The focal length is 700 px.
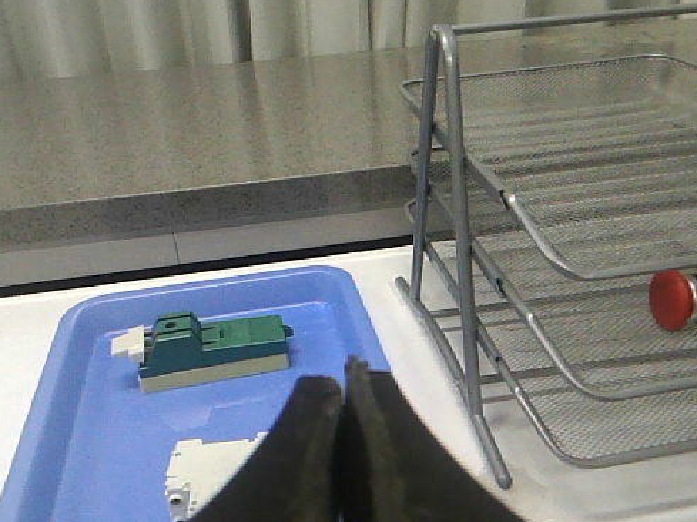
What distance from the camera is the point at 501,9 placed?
1426 millimetres

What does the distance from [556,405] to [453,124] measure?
8.04 inches

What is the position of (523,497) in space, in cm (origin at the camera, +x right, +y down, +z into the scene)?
(11.2, 15.1, 45.3)

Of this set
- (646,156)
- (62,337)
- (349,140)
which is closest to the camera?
(646,156)

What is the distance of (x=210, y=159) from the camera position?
796 mm

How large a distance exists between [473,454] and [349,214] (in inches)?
13.28

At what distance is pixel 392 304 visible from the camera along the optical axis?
26.51 inches

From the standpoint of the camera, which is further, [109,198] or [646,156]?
[109,198]

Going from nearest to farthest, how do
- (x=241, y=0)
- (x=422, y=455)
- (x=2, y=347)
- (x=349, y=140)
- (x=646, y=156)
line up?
1. (x=422, y=455)
2. (x=646, y=156)
3. (x=2, y=347)
4. (x=349, y=140)
5. (x=241, y=0)

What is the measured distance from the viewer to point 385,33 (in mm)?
1377

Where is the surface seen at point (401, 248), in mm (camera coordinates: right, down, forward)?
(59, -13, 775)

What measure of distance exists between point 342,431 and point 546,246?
0.942 feet

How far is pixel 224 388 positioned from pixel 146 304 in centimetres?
13.6

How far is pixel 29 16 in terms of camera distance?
4.196 feet

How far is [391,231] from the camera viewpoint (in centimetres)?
78.0

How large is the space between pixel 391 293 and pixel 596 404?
0.26 meters

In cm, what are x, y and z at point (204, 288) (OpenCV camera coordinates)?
(-13.5, 2.6, 65.5)

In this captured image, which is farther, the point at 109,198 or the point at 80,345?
the point at 109,198

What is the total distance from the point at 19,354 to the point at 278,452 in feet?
2.00

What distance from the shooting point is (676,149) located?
554 millimetres

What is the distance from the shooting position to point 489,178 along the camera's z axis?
1.344ft

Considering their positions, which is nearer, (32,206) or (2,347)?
(2,347)

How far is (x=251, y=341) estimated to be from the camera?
0.57 meters
